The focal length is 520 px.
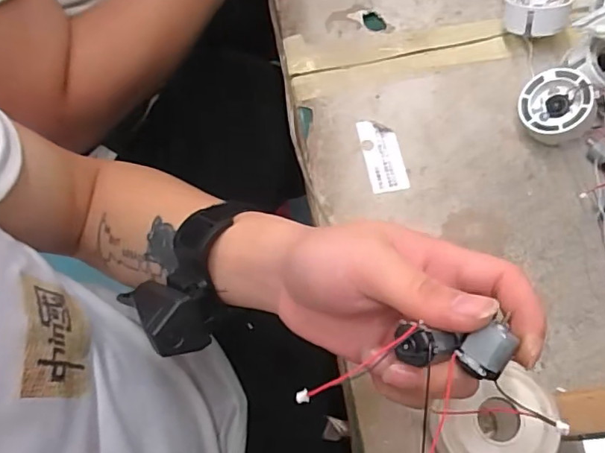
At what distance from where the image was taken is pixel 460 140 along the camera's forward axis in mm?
423

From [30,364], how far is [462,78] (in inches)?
15.10

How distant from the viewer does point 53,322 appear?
0.277 meters

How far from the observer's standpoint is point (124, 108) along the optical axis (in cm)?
49.0

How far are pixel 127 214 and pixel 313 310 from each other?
0.176 m

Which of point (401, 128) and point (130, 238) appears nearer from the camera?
point (130, 238)

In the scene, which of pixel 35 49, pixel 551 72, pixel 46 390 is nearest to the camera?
pixel 46 390

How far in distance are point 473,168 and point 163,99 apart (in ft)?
1.468

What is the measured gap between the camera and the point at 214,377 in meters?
0.467

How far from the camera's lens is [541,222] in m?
0.384

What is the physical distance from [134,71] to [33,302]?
0.274 metres

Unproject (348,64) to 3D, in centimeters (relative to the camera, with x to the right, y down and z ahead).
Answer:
(4.1, -14.5, 46.4)

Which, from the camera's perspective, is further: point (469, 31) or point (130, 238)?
point (469, 31)

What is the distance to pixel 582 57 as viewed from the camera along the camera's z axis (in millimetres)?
398

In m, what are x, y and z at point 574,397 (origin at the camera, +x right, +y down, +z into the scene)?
(0.175, 0.110, 0.323)

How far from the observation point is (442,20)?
0.474 meters

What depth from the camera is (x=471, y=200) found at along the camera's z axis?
40.4cm

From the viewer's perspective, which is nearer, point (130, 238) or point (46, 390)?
point (46, 390)

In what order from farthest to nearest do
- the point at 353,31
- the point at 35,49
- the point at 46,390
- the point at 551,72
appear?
the point at 353,31
the point at 35,49
the point at 551,72
the point at 46,390

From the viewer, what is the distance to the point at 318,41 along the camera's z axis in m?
0.480

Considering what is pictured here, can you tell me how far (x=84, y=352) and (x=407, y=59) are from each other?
0.348m

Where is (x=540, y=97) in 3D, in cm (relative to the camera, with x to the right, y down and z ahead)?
(18.9, -10.2, 40.0)

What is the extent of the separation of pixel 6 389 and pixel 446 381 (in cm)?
19.2
